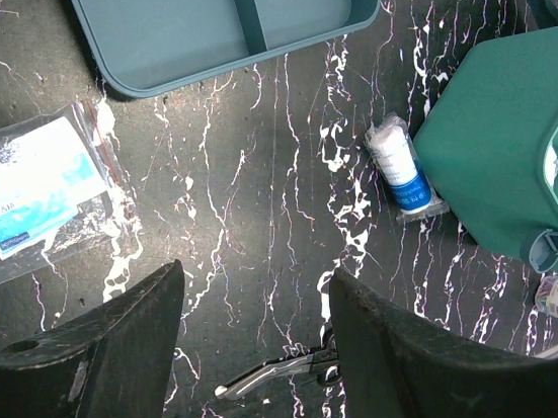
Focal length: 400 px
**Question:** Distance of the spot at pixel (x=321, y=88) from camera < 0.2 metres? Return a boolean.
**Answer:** false

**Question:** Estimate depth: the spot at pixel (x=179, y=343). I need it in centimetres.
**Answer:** About 30.0 centimetres from the camera.

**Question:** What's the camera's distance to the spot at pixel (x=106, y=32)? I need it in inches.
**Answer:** I'd say 9.2 inches.

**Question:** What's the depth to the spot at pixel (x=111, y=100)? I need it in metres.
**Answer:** Looks like 0.244 metres.

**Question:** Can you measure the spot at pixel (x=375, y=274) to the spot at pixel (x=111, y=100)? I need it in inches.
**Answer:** roughly 11.4 inches

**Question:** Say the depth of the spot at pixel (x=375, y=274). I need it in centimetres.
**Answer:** Approximately 40.4 centimetres.

